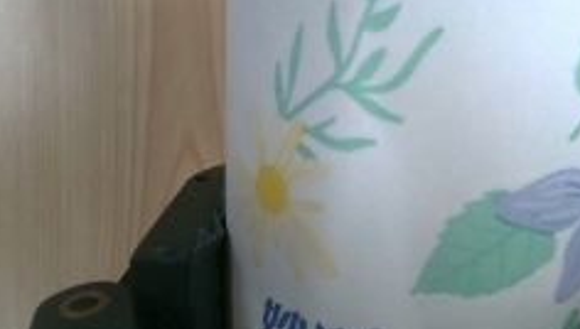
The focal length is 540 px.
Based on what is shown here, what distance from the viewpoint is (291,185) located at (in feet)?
0.212

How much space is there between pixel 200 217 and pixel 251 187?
0.056 feet

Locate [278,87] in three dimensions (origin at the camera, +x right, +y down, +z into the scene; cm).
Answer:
(-0.1, -0.9, 6.2)

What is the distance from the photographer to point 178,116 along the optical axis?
178mm

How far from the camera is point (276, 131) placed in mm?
64

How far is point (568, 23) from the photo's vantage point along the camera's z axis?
0.051m

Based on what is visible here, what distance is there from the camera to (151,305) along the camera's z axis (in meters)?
0.074

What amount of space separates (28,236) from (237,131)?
0.130m

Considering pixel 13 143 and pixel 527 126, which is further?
pixel 13 143

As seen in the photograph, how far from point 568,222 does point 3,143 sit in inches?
6.58

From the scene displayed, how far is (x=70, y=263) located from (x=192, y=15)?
88mm

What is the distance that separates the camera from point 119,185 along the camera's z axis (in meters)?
0.176

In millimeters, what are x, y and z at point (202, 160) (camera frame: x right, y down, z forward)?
(-28, -1, 177)

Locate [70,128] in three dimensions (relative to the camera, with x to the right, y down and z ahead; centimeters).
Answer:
(-6.9, -1.1, 17.5)

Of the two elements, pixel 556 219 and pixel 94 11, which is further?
pixel 94 11

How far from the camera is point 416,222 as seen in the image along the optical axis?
0.060 m

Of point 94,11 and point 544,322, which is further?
point 94,11

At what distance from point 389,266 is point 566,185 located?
2.2 cm

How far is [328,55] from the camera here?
58mm

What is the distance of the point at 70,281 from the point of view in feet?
0.569
